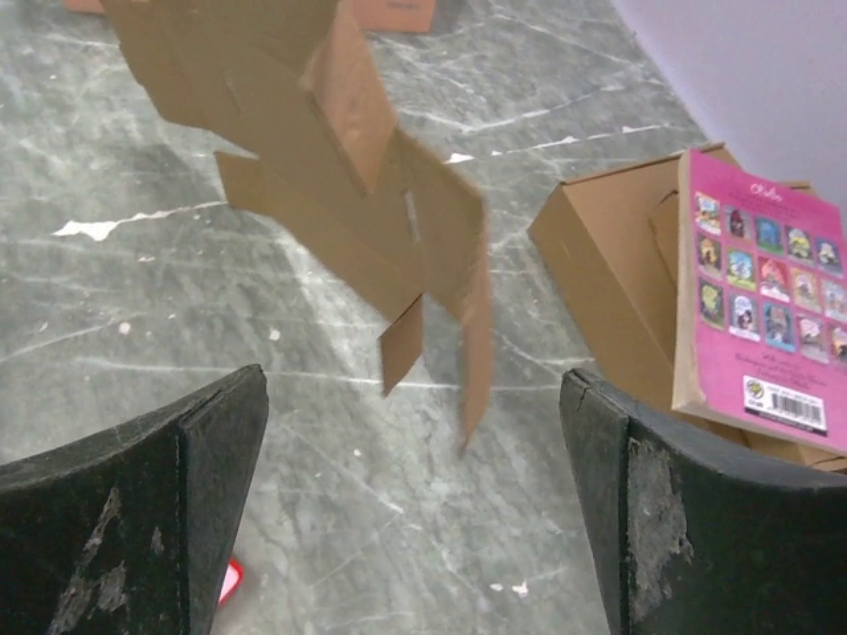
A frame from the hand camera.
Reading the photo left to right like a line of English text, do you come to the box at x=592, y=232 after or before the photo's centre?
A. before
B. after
B. after
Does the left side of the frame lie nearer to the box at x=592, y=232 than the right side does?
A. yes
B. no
B. no
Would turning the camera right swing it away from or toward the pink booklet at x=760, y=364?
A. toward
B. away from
A. toward
